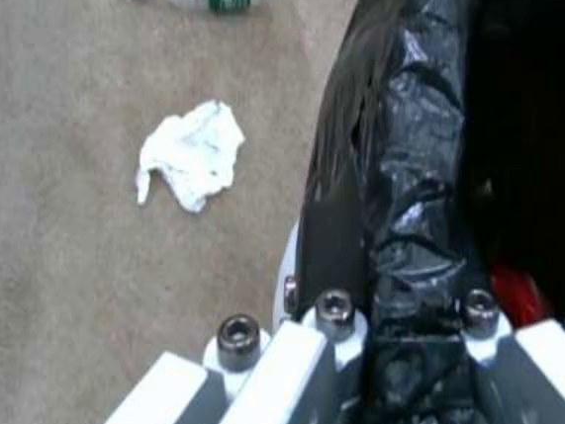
Going straight from the tissue near (191, 153) to the spot at pixel (167, 317) covers 13.7 cm.
From where the picture was taken, the spot at pixel (407, 67) is about 10.9 cm away.
The tissue near (191, 153) lies at roughly 54.3 cm from the camera.
From the viewpoint of this photo, the spot at pixel (10, 124) is 53.0 cm away.
The straight-line distance between the spot at pixel (449, 194) and the spot at pixel (222, 144) is 46.8 cm.
The spot at pixel (449, 194) is at a depth of 10.1 cm.
